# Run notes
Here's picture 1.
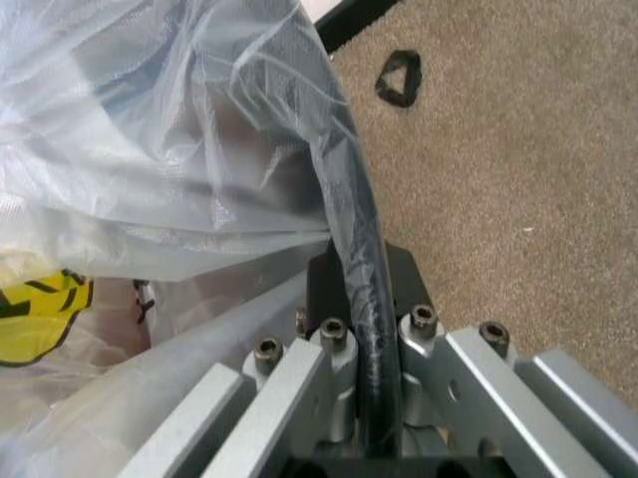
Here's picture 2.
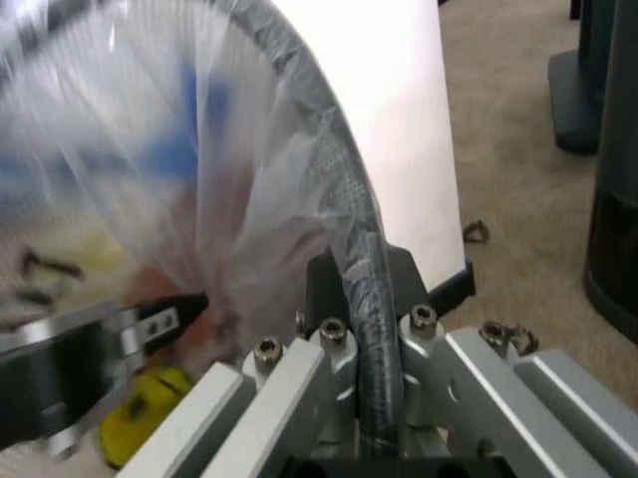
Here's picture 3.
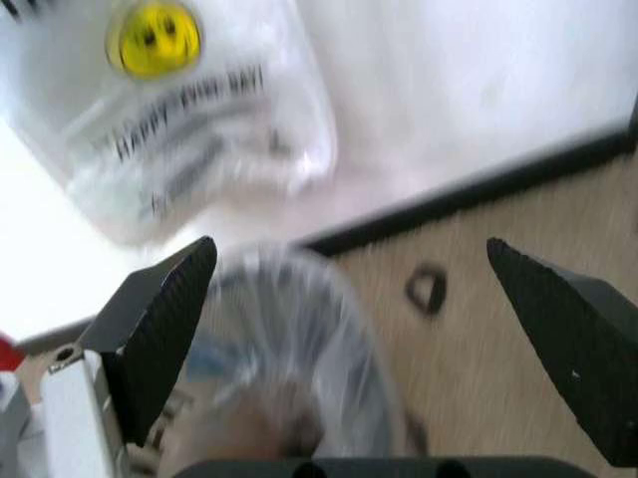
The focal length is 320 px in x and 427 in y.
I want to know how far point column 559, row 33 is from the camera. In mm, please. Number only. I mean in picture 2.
1295
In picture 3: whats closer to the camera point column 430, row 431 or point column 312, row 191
point column 430, row 431
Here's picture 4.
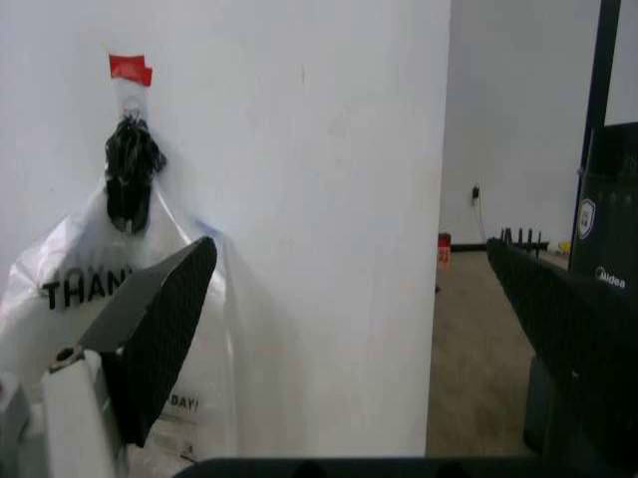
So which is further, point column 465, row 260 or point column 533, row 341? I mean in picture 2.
point column 465, row 260
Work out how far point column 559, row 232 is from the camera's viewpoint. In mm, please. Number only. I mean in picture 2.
644
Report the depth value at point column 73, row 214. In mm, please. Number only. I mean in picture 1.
128
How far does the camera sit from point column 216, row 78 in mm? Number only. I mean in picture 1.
105
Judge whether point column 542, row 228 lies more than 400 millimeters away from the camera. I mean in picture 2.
Yes
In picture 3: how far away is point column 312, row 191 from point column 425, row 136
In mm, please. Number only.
174
